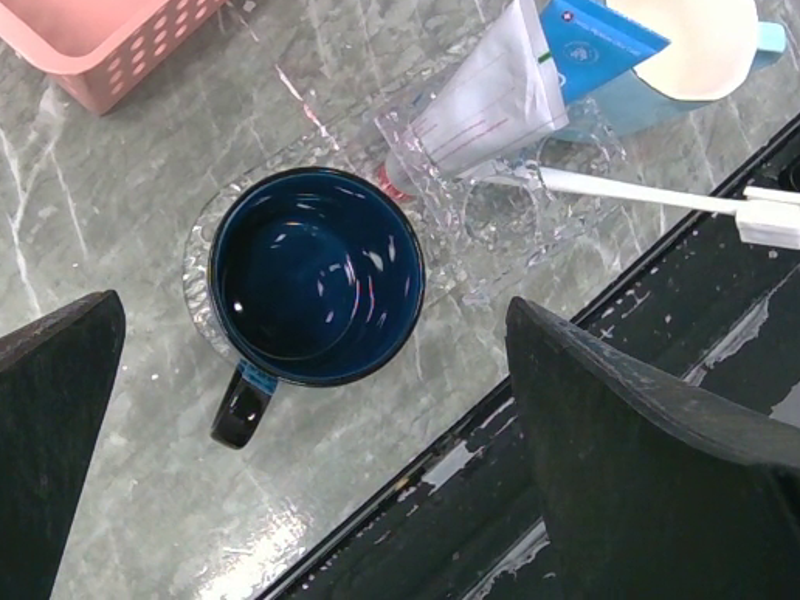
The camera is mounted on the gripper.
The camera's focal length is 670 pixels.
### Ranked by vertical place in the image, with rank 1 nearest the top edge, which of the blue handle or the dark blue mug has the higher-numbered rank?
the dark blue mug

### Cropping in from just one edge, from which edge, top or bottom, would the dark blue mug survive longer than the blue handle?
top

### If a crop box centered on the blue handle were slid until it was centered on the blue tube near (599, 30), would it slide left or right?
left

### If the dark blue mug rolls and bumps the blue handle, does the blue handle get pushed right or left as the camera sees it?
right

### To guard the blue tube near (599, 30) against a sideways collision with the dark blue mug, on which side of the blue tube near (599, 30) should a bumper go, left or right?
left

